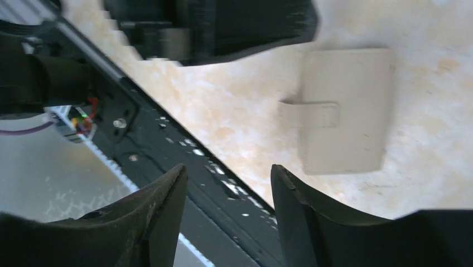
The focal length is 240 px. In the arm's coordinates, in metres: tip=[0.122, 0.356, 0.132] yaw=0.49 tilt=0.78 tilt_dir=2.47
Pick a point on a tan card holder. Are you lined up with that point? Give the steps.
Tan card holder: pixel (340, 115)
Going straight down, the gripper lands at: (273, 136)
Error right in the picture ≈ 0.064 m
Error up in the picture ≈ 0.028 m
Picture right, in the arm's axes = (cos(yaw), sin(yaw)) = (cos(0.49), sin(0.49)) = (0.882, 0.471)
Picture up, in the arm's axes = (-sin(yaw), cos(yaw)) = (-0.471, 0.882)
Move = error right × picture right + error up × picture up = 0.064 × (0.882, 0.471) + 0.028 × (-0.471, 0.882) = (0.043, 0.055) m
Goal = tip + move = (0.122, 0.356) + (0.043, 0.055) = (0.165, 0.411) m
Distance to move = √(0.043² + 0.055²) = 0.070 m
Lined up (within 0.02 m)? 0.070 ≥ 0.02, so no
